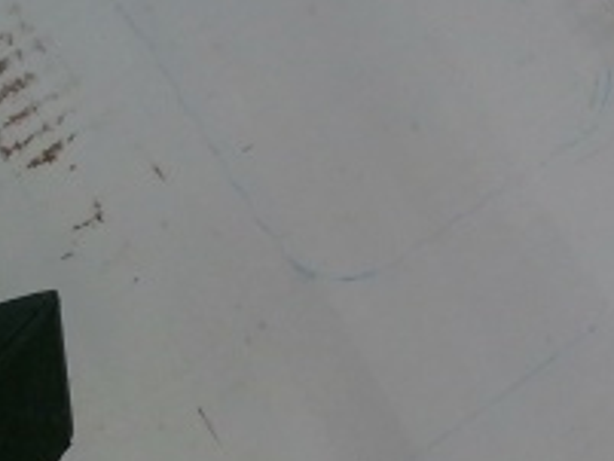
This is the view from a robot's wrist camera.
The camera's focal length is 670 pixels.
Input: Check: the spot at (68, 312) nearer than 100 mm to camera? Answer in JSON.
Output: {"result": false}
Input: Check: the spot at (227, 453) nearer than 550 mm to camera? Answer in JSON.
Output: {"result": true}
Input: Check: the spot at (578, 389) nearer than 200 mm to camera? Answer in JSON.
Output: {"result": false}
Input: Check: the spot at (212, 206) nearer than 690 mm to camera? Answer in JSON.
Output: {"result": true}
Input: Check: the spot at (435, 401) nearer than 500 mm to camera? Answer in JSON.
Output: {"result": true}
Input: Check: the spot at (288, 459) nearer than 400 mm to camera? Answer in JSON.
Output: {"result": true}
